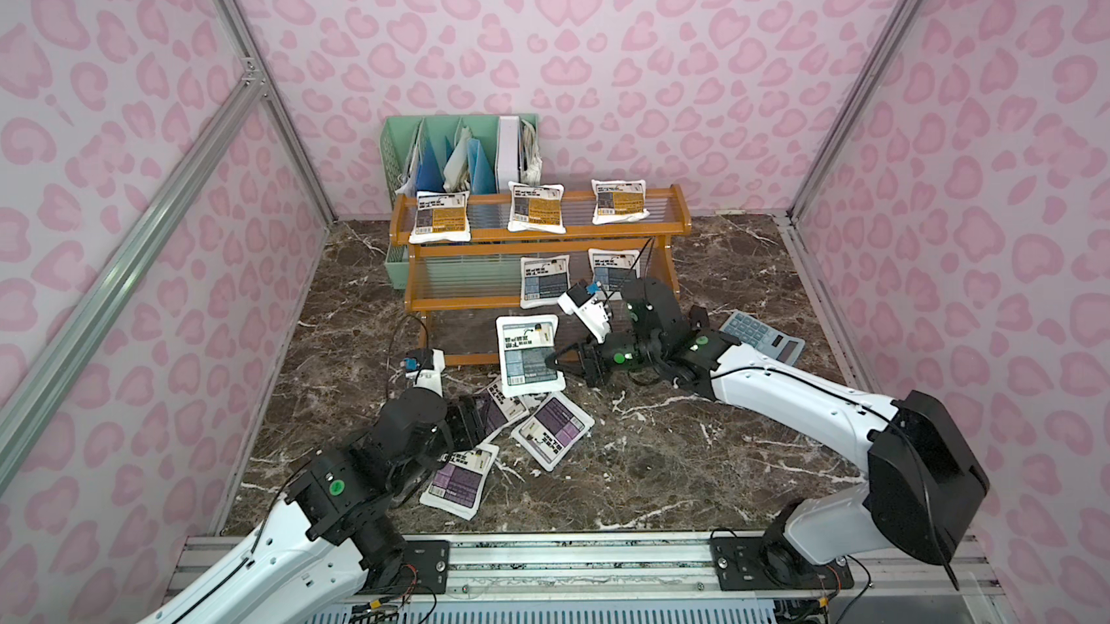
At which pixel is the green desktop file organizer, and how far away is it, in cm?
(476, 154), 99.1 cm
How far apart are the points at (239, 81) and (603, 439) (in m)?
0.945
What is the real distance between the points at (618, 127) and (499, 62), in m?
0.297
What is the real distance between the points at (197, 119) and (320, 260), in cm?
42.4
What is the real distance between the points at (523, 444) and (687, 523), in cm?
29.7
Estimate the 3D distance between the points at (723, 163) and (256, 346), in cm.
110.3
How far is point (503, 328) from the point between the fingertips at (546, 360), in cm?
8.5
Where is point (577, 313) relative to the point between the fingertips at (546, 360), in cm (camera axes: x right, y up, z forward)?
4.5, 8.0, -5.1
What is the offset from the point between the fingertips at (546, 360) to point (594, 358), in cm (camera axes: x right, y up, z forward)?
6.6, 2.0, -8.1
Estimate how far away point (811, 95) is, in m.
1.026
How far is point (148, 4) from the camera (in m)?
0.718
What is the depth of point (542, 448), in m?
0.865
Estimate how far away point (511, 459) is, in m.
0.860
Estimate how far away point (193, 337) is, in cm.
80.7
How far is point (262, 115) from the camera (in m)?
0.999
